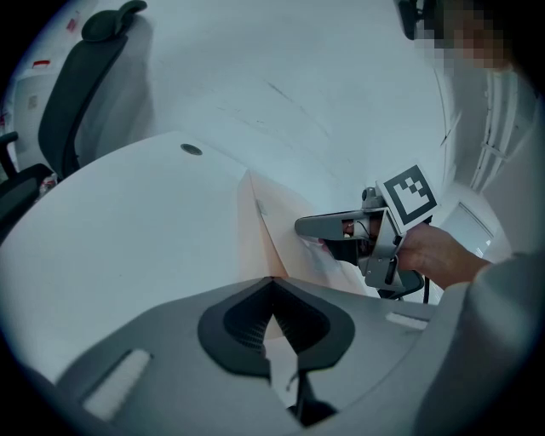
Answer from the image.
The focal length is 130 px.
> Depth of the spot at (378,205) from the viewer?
approximately 12.6cm
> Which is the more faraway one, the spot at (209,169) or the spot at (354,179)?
the spot at (354,179)
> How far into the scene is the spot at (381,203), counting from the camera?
approximately 12.1cm
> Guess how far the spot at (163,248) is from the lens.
approximately 12.0cm
